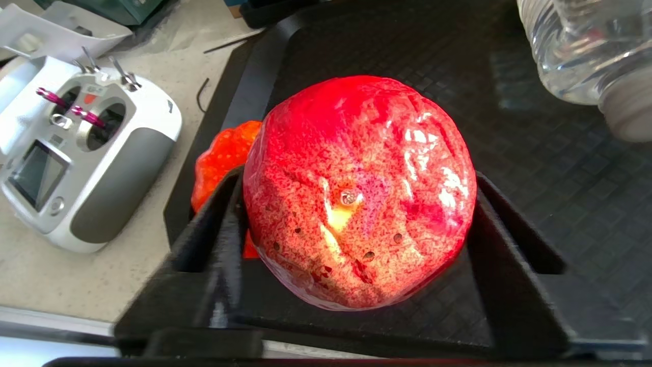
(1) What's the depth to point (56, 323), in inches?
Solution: Looks like 11 in.
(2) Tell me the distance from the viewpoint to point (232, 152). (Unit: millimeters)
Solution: Around 202 mm.
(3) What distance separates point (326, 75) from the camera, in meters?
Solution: Point (326, 75) sits about 0.30 m away.
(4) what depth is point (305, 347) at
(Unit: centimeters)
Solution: I'd say 19 cm.
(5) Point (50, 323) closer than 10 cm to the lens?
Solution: No.
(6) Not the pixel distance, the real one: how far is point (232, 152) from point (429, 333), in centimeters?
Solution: I'd say 15 cm.
